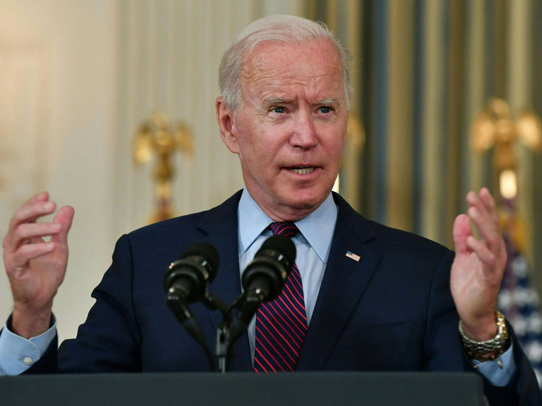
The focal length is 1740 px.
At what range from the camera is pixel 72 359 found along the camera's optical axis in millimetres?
4355

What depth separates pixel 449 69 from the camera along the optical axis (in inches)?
430

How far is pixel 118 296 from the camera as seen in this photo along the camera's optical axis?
4.62 m

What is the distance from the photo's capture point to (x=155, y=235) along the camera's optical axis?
4.97m

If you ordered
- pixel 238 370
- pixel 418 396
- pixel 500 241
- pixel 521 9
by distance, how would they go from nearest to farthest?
pixel 418 396 → pixel 500 241 → pixel 238 370 → pixel 521 9

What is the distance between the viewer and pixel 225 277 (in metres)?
4.54

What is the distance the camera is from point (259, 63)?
4770mm

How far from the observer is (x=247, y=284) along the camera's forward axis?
10.3ft

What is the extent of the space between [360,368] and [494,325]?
631 mm

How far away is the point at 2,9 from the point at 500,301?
13.4ft

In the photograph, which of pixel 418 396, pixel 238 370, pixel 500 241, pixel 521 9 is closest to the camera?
pixel 418 396

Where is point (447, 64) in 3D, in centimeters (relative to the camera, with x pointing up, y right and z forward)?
(87, 111, 1095)

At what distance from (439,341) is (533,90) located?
6.44 m

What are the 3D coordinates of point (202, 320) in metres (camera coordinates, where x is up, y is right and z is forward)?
(-0.30, -0.17, 4.37)

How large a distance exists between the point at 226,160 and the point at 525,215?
2.12 meters

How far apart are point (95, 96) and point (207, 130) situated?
776 mm

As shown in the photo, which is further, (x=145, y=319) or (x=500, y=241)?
(x=145, y=319)

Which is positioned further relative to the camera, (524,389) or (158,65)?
(158,65)

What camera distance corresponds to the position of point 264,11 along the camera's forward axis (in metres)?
11.4

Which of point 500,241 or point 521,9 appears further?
point 521,9

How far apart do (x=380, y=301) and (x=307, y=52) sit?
0.72m

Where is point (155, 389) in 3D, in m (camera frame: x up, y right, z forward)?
(-0.30, -0.19, 2.82)

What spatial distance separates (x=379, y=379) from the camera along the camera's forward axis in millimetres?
2723
